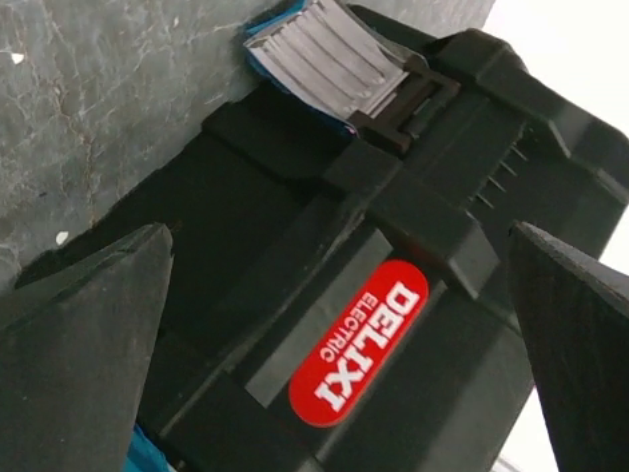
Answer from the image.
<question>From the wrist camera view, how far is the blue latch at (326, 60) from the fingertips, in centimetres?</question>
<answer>16.7</answer>
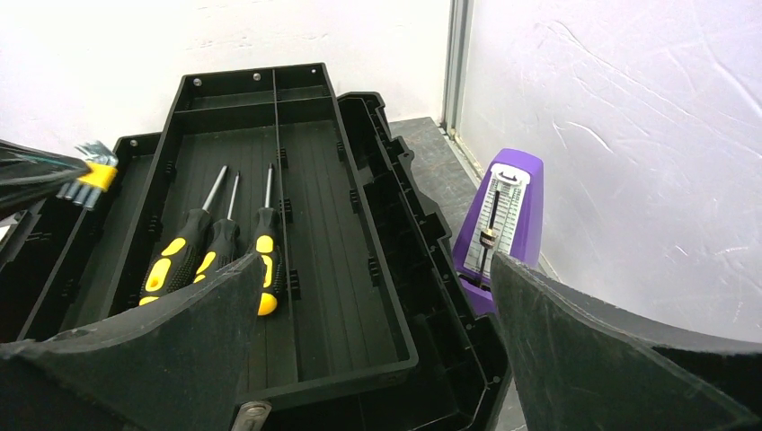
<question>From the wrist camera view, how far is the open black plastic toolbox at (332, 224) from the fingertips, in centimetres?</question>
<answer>14.1</answer>
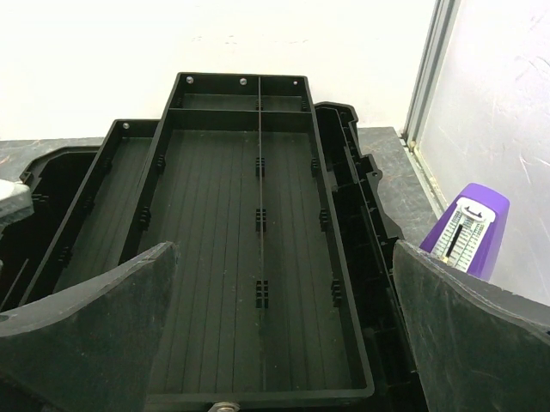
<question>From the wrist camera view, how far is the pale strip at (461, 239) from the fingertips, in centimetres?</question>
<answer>24.4</answer>
